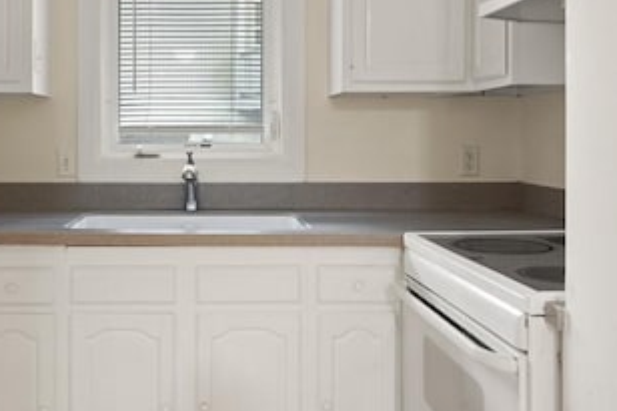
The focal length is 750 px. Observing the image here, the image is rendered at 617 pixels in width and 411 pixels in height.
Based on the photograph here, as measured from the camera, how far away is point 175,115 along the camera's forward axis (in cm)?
284

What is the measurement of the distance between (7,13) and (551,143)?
1909 mm

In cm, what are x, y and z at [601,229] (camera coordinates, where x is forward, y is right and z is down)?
(123, 44, 4)

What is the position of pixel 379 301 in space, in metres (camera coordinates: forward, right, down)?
(2.25, 0.20, 0.28)

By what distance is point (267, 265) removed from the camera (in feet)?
7.21

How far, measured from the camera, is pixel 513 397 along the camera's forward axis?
148cm

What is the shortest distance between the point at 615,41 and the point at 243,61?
6.13 ft

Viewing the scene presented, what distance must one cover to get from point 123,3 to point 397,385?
1.69 m

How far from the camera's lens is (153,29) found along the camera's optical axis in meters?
2.80

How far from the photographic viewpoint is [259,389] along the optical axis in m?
2.22

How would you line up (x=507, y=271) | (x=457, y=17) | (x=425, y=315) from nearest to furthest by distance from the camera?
(x=507, y=271)
(x=425, y=315)
(x=457, y=17)

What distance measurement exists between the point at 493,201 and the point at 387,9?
0.85 meters

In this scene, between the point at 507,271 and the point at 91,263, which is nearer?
the point at 507,271

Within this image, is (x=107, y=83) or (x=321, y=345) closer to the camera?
(x=321, y=345)

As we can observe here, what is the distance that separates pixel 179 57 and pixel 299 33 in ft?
1.53

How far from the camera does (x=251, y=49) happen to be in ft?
9.41

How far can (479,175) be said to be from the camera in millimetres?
2947

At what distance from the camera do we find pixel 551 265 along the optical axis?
1.74m

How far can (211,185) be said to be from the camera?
2805 millimetres

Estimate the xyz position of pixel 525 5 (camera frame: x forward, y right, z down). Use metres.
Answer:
(1.84, 0.50, -0.47)

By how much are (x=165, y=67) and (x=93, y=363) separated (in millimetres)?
1214

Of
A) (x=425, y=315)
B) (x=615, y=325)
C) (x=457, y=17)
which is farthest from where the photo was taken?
(x=457, y=17)

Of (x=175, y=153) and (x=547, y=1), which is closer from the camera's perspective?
(x=547, y=1)
